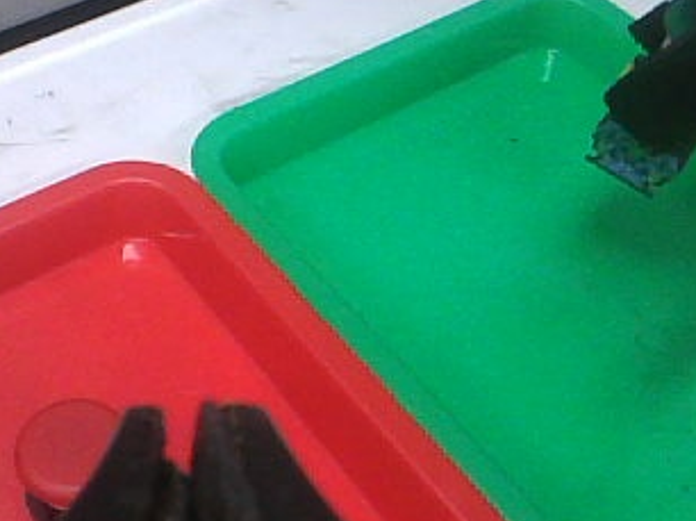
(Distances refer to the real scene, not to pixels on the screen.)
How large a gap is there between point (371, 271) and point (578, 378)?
3.85 inches

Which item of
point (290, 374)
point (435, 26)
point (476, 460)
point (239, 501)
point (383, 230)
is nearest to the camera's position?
point (239, 501)

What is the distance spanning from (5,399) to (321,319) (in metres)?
0.13

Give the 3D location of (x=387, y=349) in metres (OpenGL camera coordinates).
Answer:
(0.015, -0.035, -0.447)

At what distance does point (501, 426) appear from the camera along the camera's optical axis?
463 mm

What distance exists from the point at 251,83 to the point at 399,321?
6.70 inches

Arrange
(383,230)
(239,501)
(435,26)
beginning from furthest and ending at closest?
(435,26)
(383,230)
(239,501)

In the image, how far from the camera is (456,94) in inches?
23.49

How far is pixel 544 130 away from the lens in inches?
23.02

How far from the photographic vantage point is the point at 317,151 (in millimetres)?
554

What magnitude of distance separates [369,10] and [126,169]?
0.21 m

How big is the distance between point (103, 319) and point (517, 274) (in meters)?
0.19

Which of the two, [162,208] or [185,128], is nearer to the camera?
[162,208]

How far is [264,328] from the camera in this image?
0.45 metres

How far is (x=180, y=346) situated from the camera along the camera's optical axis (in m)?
0.46

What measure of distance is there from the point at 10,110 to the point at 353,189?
0.586 feet

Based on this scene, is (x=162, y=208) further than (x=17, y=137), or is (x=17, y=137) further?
(x=17, y=137)

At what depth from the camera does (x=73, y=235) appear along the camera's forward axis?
48.1 centimetres

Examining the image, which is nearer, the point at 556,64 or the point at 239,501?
the point at 239,501

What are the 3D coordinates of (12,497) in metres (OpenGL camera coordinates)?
(-0.125, -0.089, -0.408)

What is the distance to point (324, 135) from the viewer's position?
21.79 inches

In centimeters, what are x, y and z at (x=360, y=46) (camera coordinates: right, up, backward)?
(0.7, 11.8, -61.7)

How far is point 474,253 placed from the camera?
0.52m
